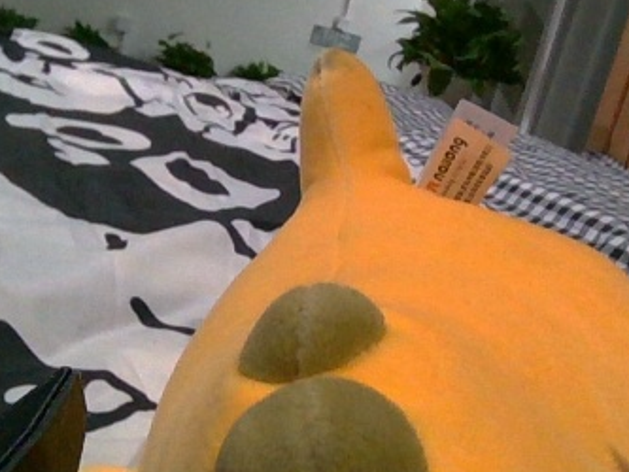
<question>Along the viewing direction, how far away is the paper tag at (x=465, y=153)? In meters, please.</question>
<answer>0.230</answer>
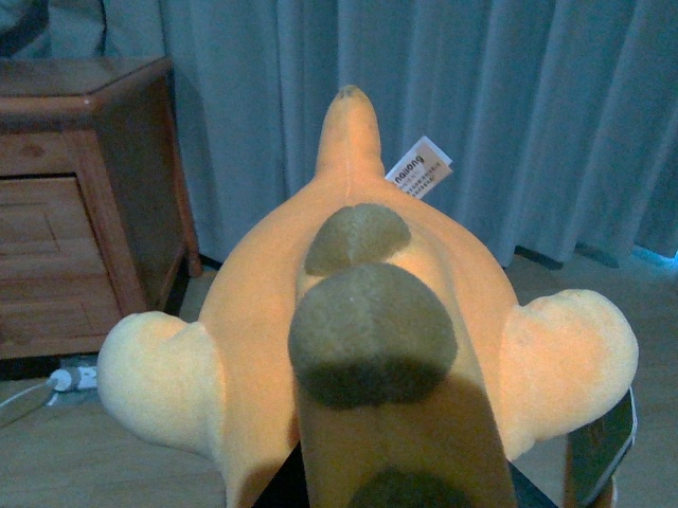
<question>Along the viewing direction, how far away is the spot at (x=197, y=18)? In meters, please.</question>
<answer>0.768</answer>
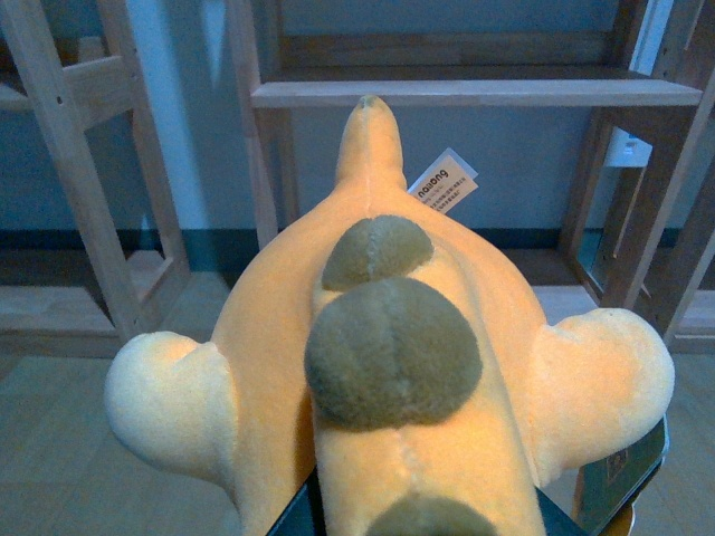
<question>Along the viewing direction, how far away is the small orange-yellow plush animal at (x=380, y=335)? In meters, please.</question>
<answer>0.061</answer>
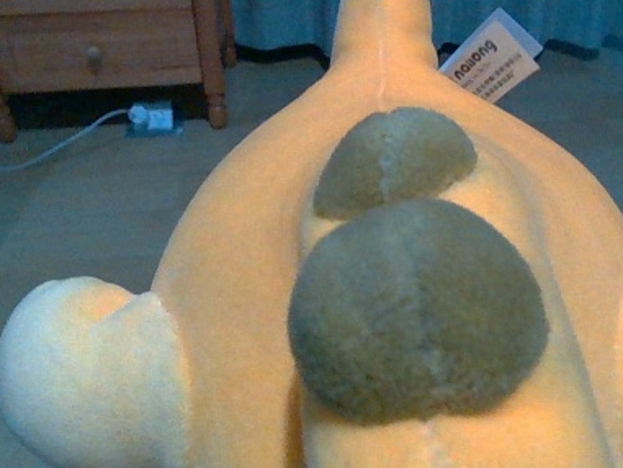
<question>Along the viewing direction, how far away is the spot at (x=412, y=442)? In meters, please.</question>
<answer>0.063</answer>
